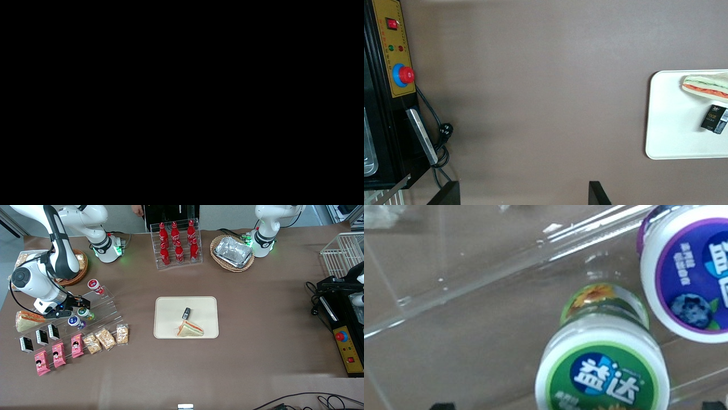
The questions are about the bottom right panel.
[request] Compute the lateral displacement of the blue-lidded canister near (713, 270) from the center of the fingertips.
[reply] Right 4.9 cm
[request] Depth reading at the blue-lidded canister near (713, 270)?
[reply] About 15.6 cm
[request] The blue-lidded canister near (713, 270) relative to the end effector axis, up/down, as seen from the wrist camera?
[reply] Up 5.0 cm
